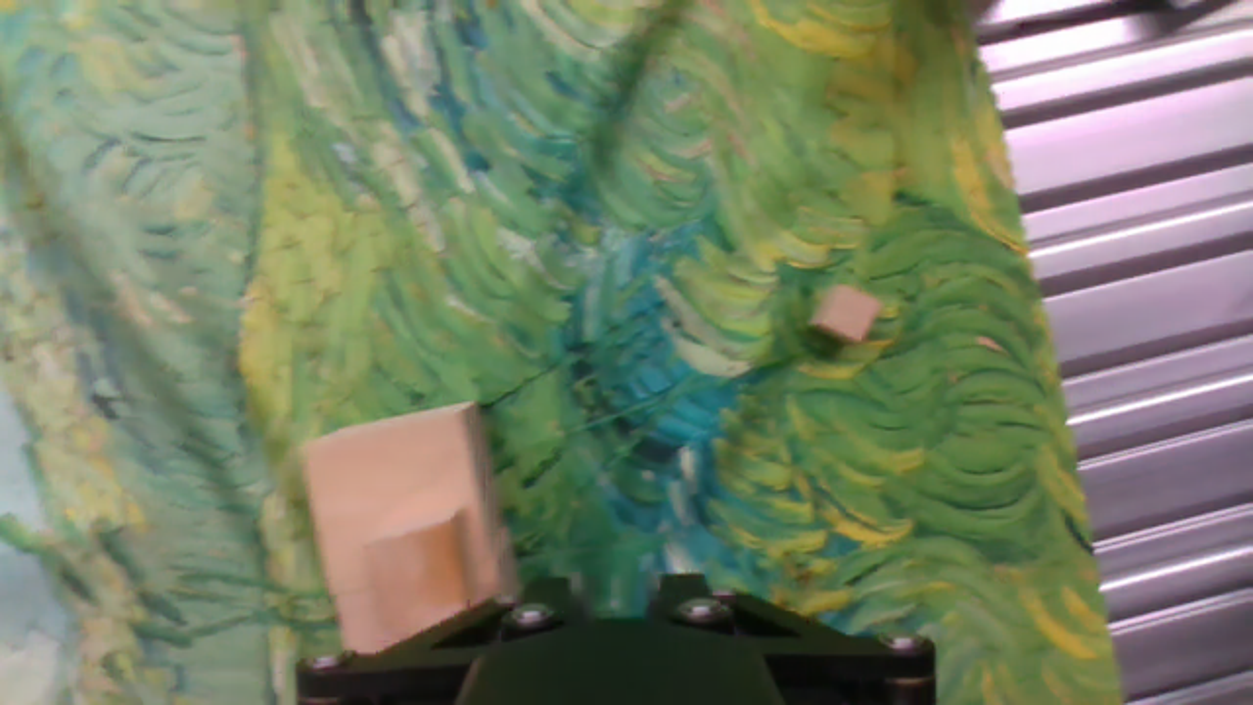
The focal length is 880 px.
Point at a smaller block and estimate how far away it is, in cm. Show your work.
Position in the image: (846, 314)
Endpoints: (822, 301), (871, 326)
Apparent size = √((871 - 822)² + (326 - 301)²) = 55 px
Physical size ≈ 2.4 cm
Depth = focal length × physical size / apparent size = 880 × 2.4 / 55 = 38.4 cm
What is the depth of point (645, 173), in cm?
40.3
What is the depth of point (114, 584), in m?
0.39
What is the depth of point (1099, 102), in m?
0.42
